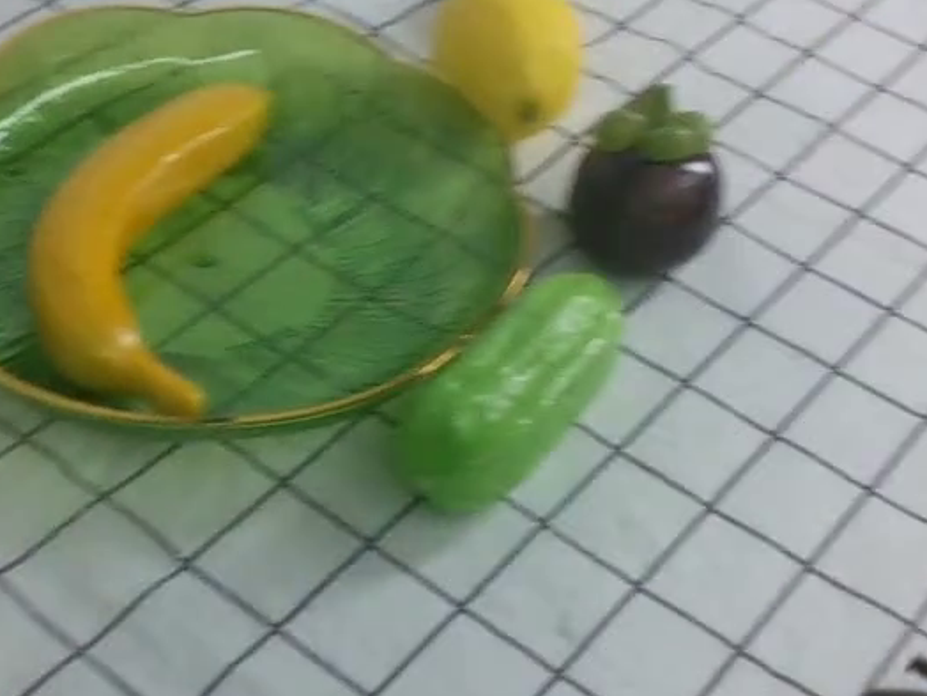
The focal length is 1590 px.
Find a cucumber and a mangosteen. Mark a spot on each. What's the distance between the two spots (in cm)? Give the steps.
Cucumber: at (492, 413), depth: about 53.3 cm
Mangosteen: at (650, 183), depth: about 61.8 cm
Gap across the image: about 11.2 cm
Depth gap = 61.8 - 53.3 = 8.5 cm
Distance = sqrt(gap across the image^2 + depth gap^2) = sqrt(11.2^2 + 8.5^2) = 14.1 cm
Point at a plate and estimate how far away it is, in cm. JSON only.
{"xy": [319, 280], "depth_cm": 63.6}
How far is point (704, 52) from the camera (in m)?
0.779
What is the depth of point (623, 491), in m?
0.571
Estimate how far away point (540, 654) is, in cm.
51.8
